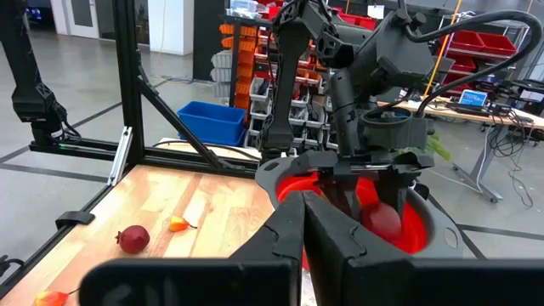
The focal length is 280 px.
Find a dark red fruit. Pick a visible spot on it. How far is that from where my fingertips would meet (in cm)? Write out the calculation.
Where the fingertips would meet: at (300, 201), depth ~ 10.9 cm
Dark red fruit: at (133, 239), depth ~ 46.7 cm
Ahead = object depth - fingertip depth = 46.7 - 10.9 = 35.8 cm
Right of the fingertips ~ -25.1 cm
Down from the fingertips ~ 12.6 cm
Total distance = sqrt(ahead**2 + right**2 + down**2) = sqrt(35.8**2 + (-25.1)**2 + 12.6**2) = 45.5 cm
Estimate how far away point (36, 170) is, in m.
2.065
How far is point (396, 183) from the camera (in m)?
0.332
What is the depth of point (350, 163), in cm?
31.0
